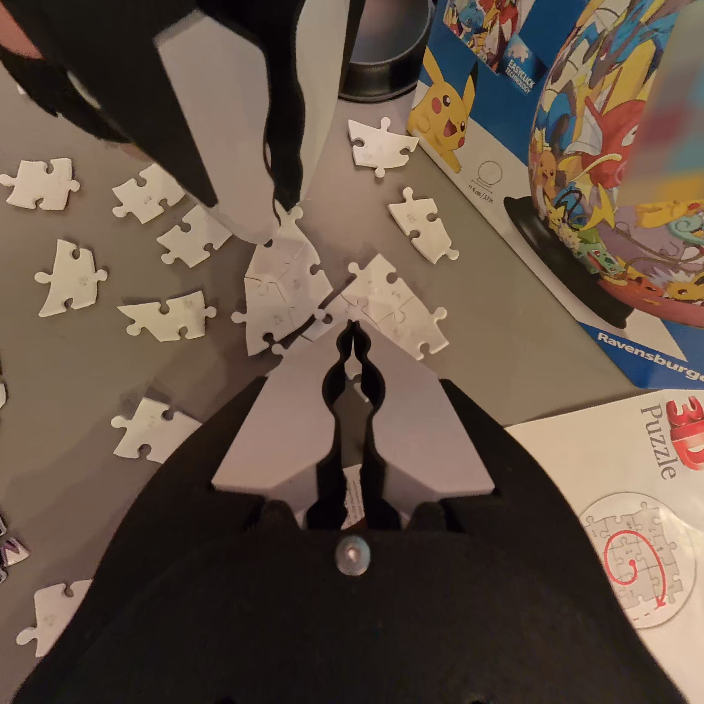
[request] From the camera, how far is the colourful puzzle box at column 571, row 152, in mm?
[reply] 110mm
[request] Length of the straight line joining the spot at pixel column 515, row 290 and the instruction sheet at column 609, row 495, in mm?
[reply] 115mm
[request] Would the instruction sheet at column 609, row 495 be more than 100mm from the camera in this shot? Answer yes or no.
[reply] Yes
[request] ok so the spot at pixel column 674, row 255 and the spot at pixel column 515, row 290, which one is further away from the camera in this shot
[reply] The spot at pixel column 515, row 290
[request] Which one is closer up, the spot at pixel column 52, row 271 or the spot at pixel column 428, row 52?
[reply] The spot at pixel column 428, row 52
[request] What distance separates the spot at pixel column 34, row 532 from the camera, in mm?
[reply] 139mm
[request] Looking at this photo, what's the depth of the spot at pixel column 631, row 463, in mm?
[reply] 151mm
